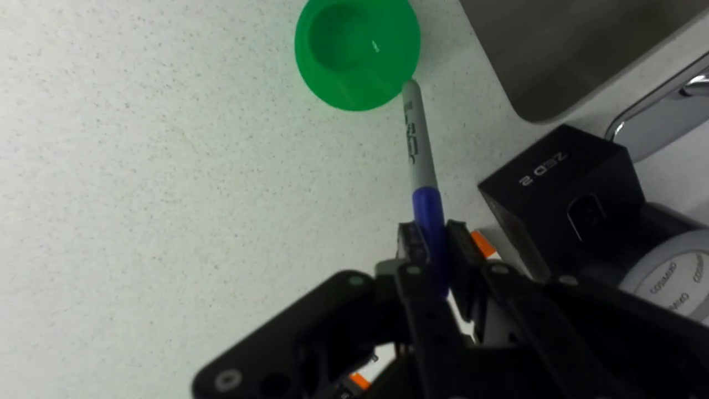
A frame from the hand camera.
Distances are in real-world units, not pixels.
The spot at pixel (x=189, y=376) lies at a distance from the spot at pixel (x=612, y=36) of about 0.535 m.
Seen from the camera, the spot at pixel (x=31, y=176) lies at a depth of 0.313 m.
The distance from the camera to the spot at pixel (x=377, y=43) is 0.296 m.
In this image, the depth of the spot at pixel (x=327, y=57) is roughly 0.296 m.
